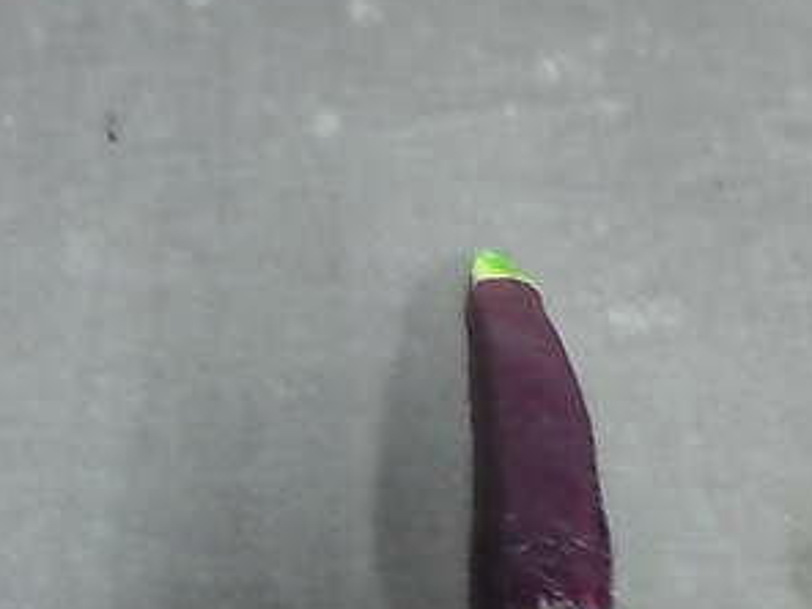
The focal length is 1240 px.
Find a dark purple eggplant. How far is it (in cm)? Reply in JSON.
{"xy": [544, 563], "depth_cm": 35.4}
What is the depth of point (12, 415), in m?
0.38
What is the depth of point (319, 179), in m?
0.47
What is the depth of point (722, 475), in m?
0.43
